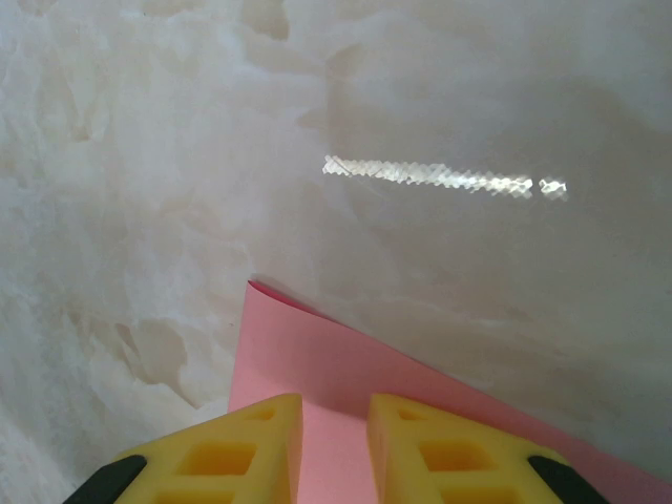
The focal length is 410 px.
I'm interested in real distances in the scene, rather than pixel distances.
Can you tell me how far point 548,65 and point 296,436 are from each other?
3.14 inches

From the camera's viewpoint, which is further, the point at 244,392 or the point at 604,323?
the point at 244,392

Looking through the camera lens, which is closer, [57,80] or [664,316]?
[664,316]

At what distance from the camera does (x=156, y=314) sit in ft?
0.435

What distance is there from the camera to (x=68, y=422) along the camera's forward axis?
19.2cm

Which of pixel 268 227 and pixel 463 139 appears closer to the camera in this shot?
pixel 463 139

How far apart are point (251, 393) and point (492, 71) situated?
0.313ft

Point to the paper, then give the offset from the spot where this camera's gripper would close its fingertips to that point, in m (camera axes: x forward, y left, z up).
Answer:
(315,357), offset (0.005, 0.006, 0.011)

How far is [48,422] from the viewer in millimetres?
207

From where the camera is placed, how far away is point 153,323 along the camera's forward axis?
0.443 ft

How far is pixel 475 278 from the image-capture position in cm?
7.5

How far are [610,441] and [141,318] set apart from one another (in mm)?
132

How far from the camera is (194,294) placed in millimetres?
120

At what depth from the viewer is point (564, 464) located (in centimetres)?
6.1

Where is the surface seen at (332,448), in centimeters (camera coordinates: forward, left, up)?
(10.1, 0.1, -4.7)

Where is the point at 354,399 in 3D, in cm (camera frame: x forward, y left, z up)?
(9.5, -0.4, -3.3)

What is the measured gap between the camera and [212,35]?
9.6 cm
